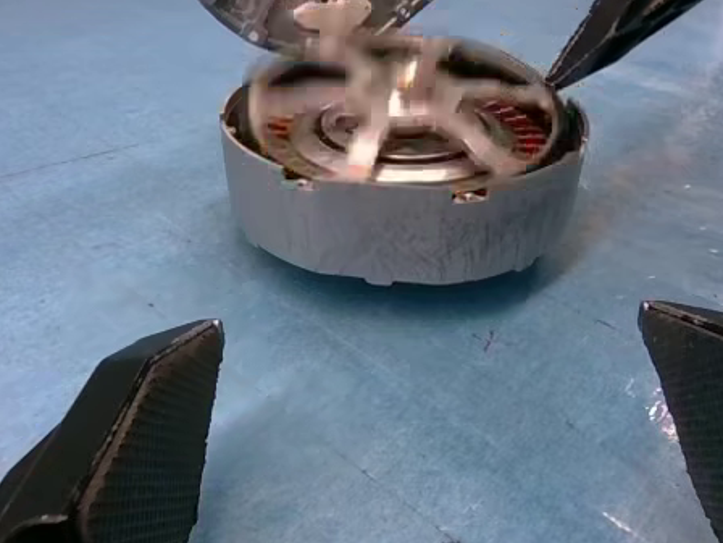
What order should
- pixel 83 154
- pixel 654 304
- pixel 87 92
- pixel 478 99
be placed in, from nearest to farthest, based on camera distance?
pixel 654 304, pixel 478 99, pixel 83 154, pixel 87 92

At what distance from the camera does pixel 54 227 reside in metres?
0.16

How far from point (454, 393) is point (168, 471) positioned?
0.06 metres

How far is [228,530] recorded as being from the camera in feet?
0.33

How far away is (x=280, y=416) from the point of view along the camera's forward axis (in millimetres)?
118

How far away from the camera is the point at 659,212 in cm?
17.9

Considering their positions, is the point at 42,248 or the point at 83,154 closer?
the point at 42,248

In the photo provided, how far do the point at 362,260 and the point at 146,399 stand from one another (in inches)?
2.47

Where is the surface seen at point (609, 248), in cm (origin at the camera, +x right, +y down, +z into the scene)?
(6.4, -0.6, 16.4)

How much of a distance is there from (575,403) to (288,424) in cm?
5.5

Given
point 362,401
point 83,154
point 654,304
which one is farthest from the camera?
point 83,154

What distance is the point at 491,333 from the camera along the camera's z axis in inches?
5.39

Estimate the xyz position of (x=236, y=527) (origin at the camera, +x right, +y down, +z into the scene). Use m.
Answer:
(-0.019, 0.040, 0.100)

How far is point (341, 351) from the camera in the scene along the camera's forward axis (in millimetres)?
131

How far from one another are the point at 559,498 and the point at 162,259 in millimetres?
102

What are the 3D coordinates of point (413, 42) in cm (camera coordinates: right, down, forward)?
(1.4, -5.9, 16.2)

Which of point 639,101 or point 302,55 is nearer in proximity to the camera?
point 302,55

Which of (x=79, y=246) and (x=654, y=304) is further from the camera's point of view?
(x=79, y=246)

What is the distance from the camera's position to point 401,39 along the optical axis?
16.4 cm

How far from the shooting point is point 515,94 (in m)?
0.15

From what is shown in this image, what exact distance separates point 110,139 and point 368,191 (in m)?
0.11

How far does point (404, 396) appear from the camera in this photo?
0.12m

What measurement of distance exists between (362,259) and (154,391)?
0.06m
